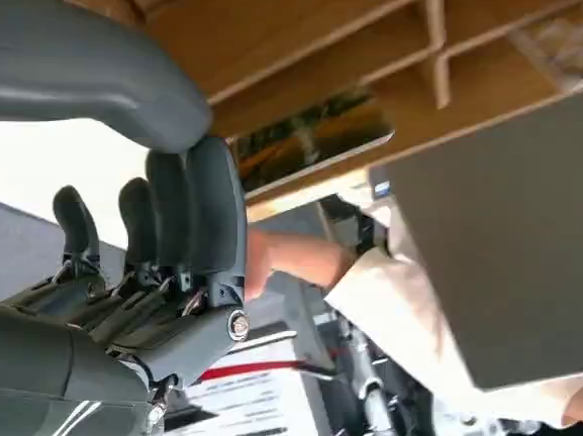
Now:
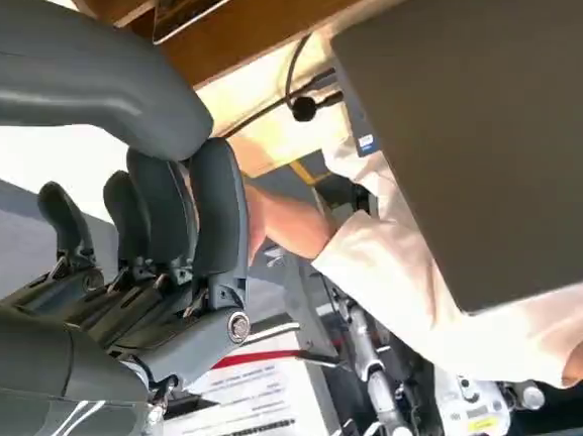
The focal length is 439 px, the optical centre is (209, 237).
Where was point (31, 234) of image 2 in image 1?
[39, 237]
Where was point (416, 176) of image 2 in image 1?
[439, 254]
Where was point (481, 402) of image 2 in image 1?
[477, 425]
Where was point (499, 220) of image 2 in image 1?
[514, 305]
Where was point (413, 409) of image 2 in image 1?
[409, 429]
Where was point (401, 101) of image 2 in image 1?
[426, 179]
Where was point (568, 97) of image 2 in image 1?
[580, 193]
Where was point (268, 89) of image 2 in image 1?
hidden
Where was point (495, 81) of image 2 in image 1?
[514, 170]
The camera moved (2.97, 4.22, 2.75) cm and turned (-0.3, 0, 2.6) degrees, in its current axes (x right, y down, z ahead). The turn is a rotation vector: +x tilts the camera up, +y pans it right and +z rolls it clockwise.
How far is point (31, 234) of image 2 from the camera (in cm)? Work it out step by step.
In image 1: (39, 237)
Lens distortion: small
Without the rotation = (39, 237) rotated by (0.3, 0, -2.6) degrees = (39, 242)
Disparity in x = 39 - 31 = 8 px, too small to triangulate
Depth ≈ 227.7 cm
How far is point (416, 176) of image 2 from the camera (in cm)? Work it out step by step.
In image 1: (439, 254)
Lens distortion: small
Without the rotation = (439, 254) rotated by (0.3, 0, -2.6) degrees = (439, 241)
Disparity in y = 241 - 176 = 65 px
Pixels from centre = 241 - 237 = 4 px
Depth = (focal length * move down - pixels from centre * move ahead) / disparity = (439 * 4.22 - 4 * 2.75) / 65 = (1852.58 - 11) / 65 = 1841.58 / 65 = 28.3 cm
